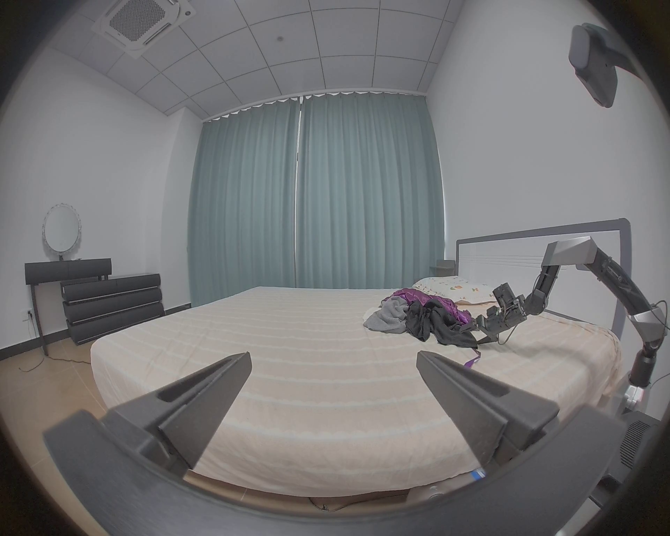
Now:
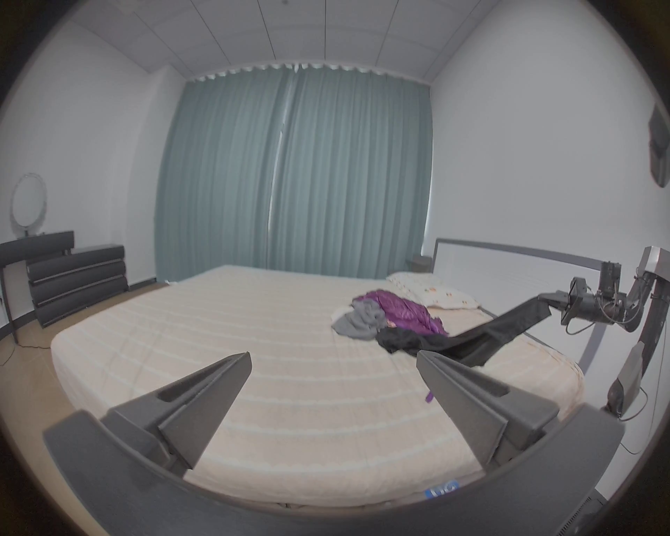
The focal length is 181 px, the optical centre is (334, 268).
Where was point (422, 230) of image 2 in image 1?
[441, 235]
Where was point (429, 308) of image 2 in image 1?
[457, 303]
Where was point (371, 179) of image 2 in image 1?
[386, 193]
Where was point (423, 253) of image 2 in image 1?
[446, 258]
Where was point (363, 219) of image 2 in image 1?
[383, 232]
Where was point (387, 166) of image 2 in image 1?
[399, 179]
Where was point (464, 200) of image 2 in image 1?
[476, 198]
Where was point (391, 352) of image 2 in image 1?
[422, 339]
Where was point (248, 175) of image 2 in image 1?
[272, 203]
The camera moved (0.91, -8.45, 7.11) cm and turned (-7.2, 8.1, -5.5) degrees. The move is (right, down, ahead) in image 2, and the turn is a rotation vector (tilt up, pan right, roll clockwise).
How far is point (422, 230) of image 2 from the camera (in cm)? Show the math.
Same point in image 1: (441, 235)
Lens distortion: too large to triangulate
Estimated depth ≈ 187.4 cm
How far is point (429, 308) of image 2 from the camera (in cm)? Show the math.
Same point in image 1: (457, 303)
Lens distortion: too large to triangulate
Estimated depth ≈ 99.3 cm
